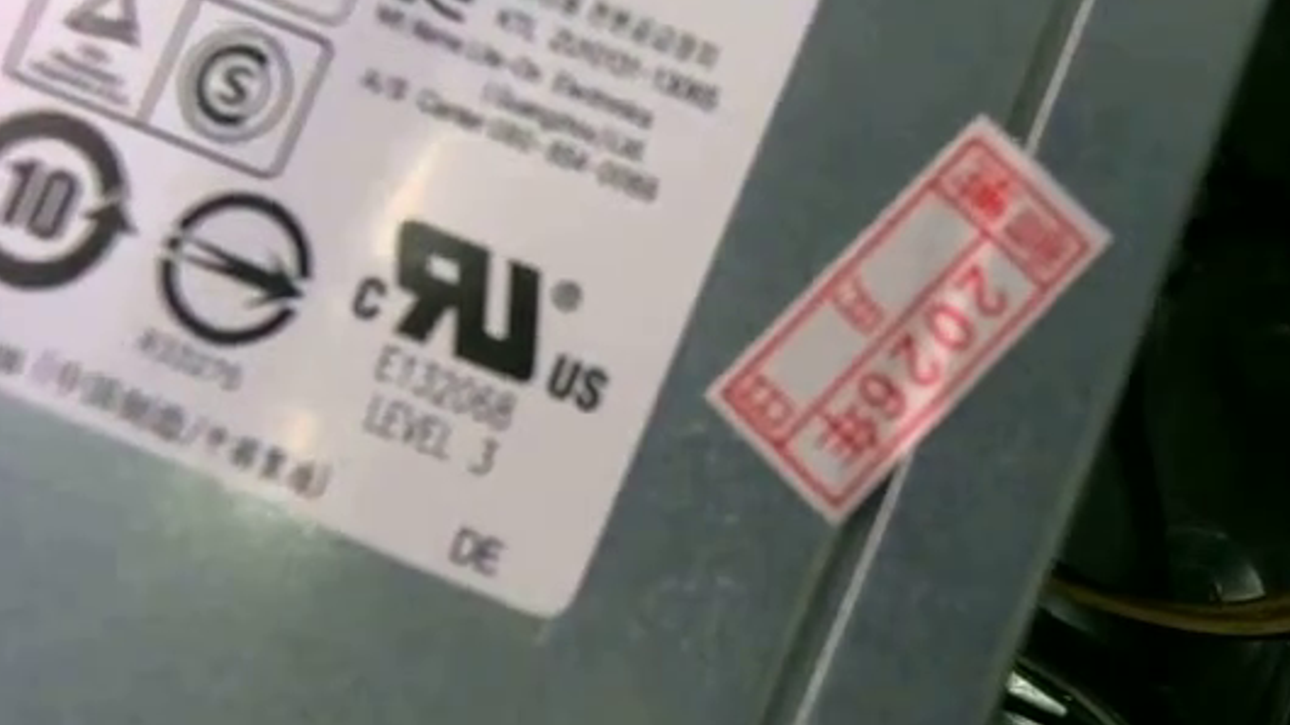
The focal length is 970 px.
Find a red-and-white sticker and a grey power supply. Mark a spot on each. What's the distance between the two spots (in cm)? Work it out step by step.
Red-and-white sticker: pixel (911, 324), depth: about 3.6 cm
Grey power supply: pixel (329, 689), depth: about 3.5 cm
Difference across the image: about 2.5 cm
Depth difference = 3.6 - 3.5 = 0.1 cm
Distance = sqrt(difference across the image^2 + depth difference^2) = sqrt(2.5^2 + 0.1^2) = 2.5 cm
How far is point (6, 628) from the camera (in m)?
0.036
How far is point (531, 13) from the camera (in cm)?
3.7
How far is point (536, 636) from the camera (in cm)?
3.5
